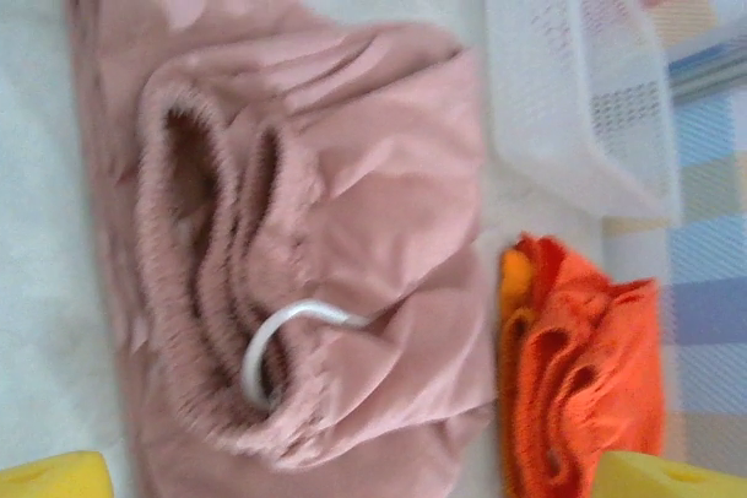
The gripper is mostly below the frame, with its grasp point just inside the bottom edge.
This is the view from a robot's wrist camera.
offset fingertips→the pink cloth @ (282, 156), gripper frame, all three axes
(Unit: centimeters) Answer in JSON. Positive means right and up and forward.
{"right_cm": -2.9, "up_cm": 3.4, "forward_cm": 15.3}

Left or right: where is the white drawstring @ (309, 307) relative to the jaws? Answer in JSON.
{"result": "left"}

find the forward offset of the white drawstring @ (309, 307) from the fingertips along the approach axis
(Unit: centimeters) Answer in JSON.
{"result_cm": 12.3}

